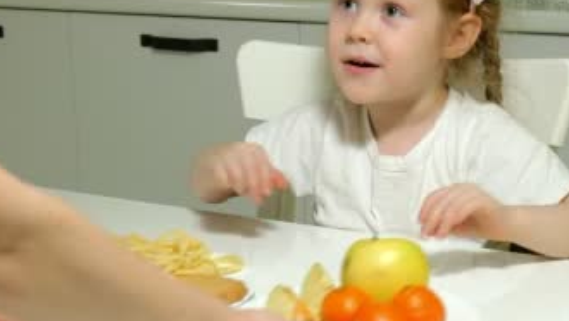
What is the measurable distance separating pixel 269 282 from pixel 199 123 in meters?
1.80

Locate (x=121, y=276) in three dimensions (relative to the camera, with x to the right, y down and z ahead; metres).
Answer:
(-0.11, 0.08, 0.89)

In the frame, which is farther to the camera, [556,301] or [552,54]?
[552,54]

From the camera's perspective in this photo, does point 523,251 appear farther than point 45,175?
No

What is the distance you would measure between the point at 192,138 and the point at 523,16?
2.96 feet

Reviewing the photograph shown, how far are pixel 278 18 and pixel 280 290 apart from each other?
183cm

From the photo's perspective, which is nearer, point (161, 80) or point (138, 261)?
point (138, 261)

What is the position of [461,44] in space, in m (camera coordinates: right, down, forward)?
(0.25, -0.17, 1.92)

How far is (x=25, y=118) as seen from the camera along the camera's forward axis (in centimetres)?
356

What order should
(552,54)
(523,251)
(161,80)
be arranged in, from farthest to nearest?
(161,80)
(552,54)
(523,251)

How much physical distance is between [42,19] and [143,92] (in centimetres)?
36

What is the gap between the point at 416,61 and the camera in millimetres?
1818

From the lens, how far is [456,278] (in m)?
1.45

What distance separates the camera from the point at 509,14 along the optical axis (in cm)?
274

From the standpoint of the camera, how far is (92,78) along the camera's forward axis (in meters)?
3.39

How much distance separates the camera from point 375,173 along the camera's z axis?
6.20 ft

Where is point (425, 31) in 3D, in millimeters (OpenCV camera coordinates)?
(192, -175, 1828)

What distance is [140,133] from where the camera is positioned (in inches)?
132

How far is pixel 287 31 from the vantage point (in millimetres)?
3060

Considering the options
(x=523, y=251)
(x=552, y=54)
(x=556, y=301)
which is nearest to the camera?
(x=556, y=301)

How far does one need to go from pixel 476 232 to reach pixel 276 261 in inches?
9.3

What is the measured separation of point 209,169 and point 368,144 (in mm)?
255

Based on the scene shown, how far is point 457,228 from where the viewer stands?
1545mm
